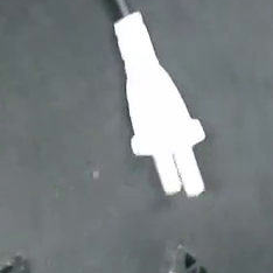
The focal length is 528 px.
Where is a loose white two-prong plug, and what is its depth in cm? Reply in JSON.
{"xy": [160, 123], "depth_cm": 16.4}
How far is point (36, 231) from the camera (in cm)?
18.4
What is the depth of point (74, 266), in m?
0.19
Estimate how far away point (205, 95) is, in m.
0.17
